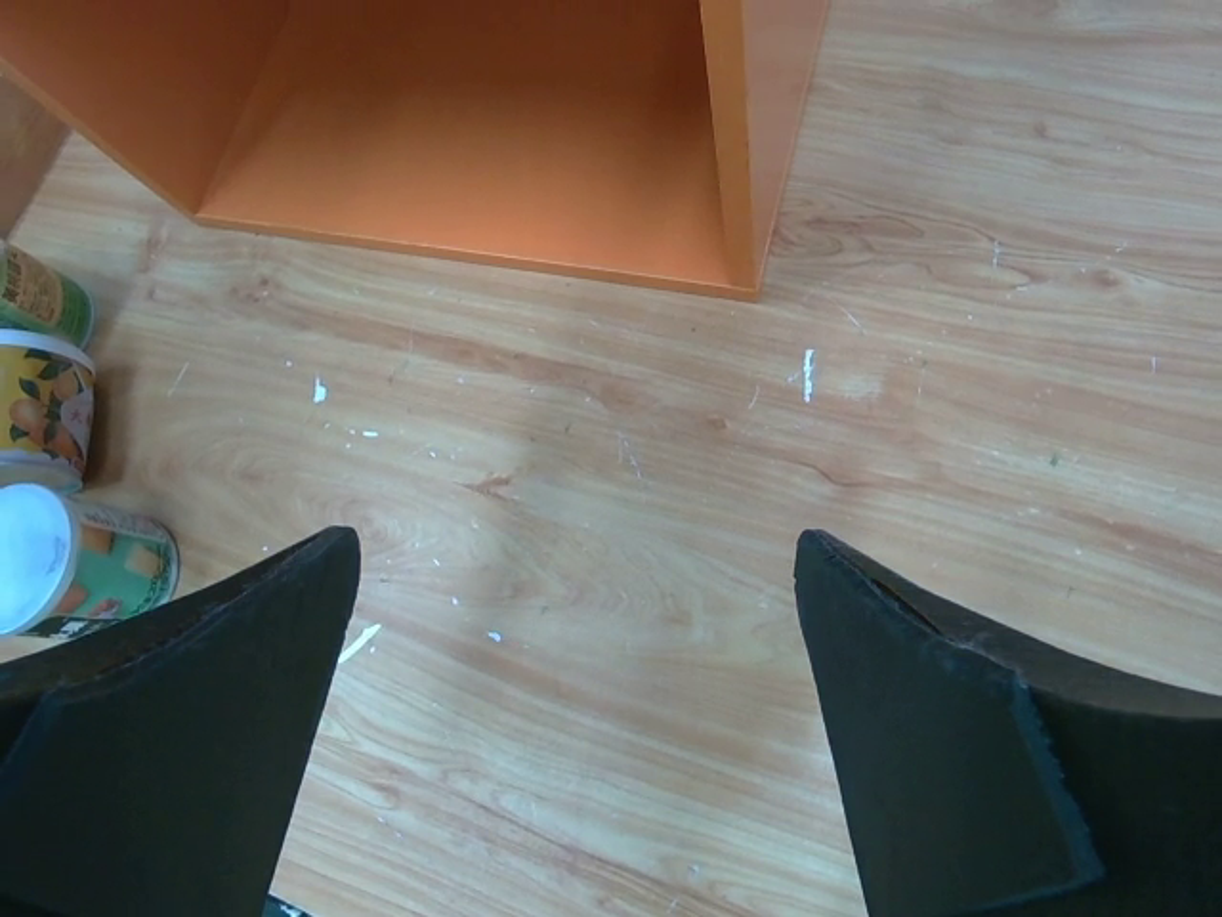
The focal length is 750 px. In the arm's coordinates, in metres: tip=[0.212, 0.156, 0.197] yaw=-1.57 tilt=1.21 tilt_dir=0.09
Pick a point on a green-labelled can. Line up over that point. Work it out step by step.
Green-labelled can: pixel (41, 300)
Spot straight below the gripper: (682, 636)
Gap right in the image: about -0.353 m
Gap up in the image: about 0.186 m
Image right, in the arm's axes = (cos(yaw), sin(yaw)) = (cos(-1.57), sin(-1.57)) = (0.001, -1.000)
Image up, in the arm's axes = (-sin(yaw), cos(yaw)) = (1.000, 0.001)
Move = gap right * image right + gap up * image up = -0.353 * (0.001, -1.000) + 0.186 * (1.000, 0.001) = (0.186, 0.353) m
Target = tip + move = (0.212, 0.156) + (0.186, 0.353) = (0.398, 0.509) m
Distance to move = sqrt(0.186^2 + 0.353^2) = 0.399 m
Already lined up (within 0.02 m)? 0.399 >= 0.02, so no
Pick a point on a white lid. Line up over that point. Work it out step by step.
White lid: pixel (35, 524)
Spot straight below the gripper: (682, 636)
Gap right in the image: about -0.278 m
Gap up in the image: about 0.046 m
Image right, in the arm's axes = (cos(yaw), sin(yaw)) = (cos(-1.57), sin(-1.57)) = (0.001, -1.000)
Image up, in the arm's axes = (-sin(yaw), cos(yaw)) = (1.000, 0.001)
Move = gap right * image right + gap up * image up = -0.278 * (0.001, -1.000) + 0.046 * (1.000, 0.001) = (0.046, 0.278) m
Target = tip + move = (0.212, 0.156) + (0.046, 0.278) = (0.258, 0.434) m
Distance to move = sqrt(0.046^2 + 0.278^2) = 0.282 m
Already lined up (within 0.02 m)? 0.282 >= 0.02, so no
